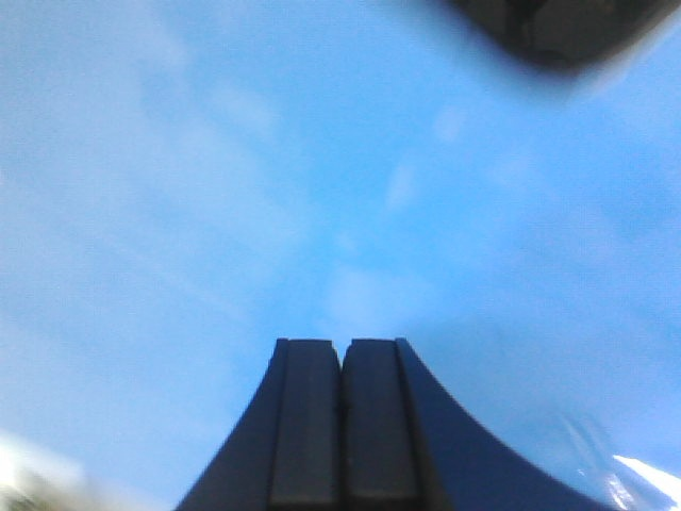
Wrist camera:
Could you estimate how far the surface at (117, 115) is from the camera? 20.8cm
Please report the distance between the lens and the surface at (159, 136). 21.0cm
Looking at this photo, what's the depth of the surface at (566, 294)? 22.1cm
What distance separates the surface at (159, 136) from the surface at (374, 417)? 16.2cm
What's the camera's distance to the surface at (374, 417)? 8.5cm
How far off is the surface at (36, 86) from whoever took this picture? 20.4cm
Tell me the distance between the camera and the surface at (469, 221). 22.0cm
